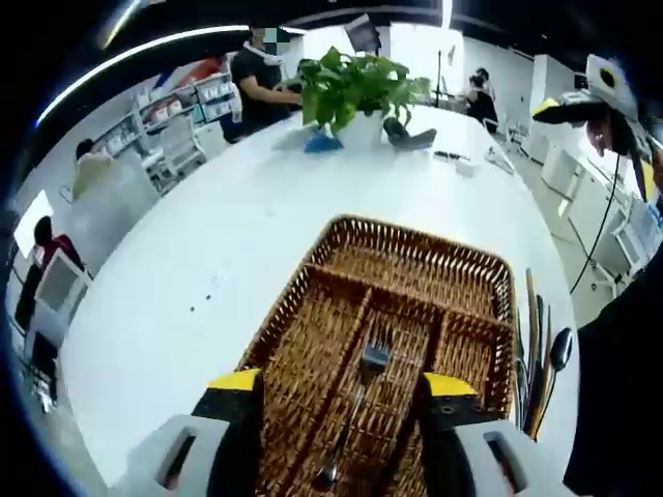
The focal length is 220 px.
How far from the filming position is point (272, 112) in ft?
3.243

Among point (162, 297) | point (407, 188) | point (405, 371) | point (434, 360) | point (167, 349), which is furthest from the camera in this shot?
point (407, 188)

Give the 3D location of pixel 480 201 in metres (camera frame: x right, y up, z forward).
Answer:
(0.301, 0.150, 0.398)

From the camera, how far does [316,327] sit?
0.243 metres

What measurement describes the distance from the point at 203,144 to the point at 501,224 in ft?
9.781

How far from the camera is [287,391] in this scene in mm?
197

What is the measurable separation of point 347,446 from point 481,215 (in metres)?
0.439

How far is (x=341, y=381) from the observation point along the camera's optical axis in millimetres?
203

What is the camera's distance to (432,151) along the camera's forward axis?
57.0 cm

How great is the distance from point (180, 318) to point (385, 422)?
320 mm

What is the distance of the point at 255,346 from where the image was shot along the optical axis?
189 mm

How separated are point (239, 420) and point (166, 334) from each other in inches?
12.11

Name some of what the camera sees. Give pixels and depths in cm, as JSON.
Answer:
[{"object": "white table", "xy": [207, 269], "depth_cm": 32.7}, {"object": "brown wicker tray", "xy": [311, 271], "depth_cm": 25.7}, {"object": "potted green plant", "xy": [352, 88], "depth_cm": 38.5}, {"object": "metal fork", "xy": [375, 358], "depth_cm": 19.9}]

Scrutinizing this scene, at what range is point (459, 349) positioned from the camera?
210 mm

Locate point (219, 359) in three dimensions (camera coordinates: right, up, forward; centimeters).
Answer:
(-15.8, -11.5, 22.8)

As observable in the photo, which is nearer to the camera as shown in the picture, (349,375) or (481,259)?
(349,375)

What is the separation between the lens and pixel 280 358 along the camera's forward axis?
0.724ft

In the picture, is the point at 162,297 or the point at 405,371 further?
the point at 162,297
